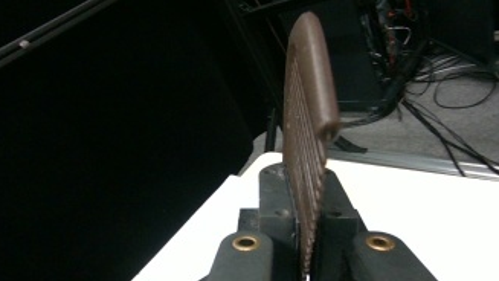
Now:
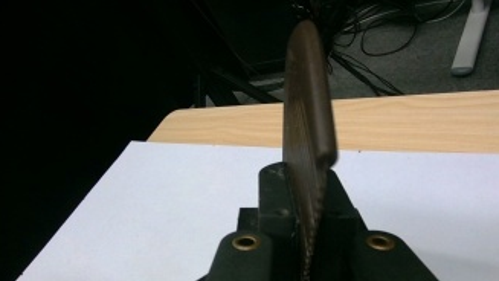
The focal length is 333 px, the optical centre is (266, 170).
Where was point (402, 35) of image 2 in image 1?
[478, 91]
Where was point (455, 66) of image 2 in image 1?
out of view
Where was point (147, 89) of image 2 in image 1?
[226, 116]
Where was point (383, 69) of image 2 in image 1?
[455, 123]
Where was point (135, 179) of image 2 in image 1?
[234, 211]
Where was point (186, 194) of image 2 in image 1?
hidden
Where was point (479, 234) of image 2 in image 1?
out of view
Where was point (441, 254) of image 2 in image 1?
out of view
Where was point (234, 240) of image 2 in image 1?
on the gripper
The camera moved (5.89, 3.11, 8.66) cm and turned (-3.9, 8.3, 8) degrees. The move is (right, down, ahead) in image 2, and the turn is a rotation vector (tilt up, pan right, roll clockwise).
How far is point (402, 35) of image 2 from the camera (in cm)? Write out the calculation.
In image 1: (478, 91)
Lens distortion: small
Corrected for the turn = (478, 91) rotated by (3.9, -8.3, -8) degrees = (406, 49)
Disparity in y = 49 - 35 = 14 px
Pixels from centre = 49 - 170 = -121 px
Depth = (focal length * move down - pixels from centre * move ahead) / disparity = (333 * 3.11 - (-121) * 8.66) / 14 = (1035.63 - (-1047.86)) / 14 = 2083.49 / 14 = 148.8 cm
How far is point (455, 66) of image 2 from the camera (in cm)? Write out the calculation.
In image 1: out of view, so can't triangulate
Depth ~ 116.8 cm
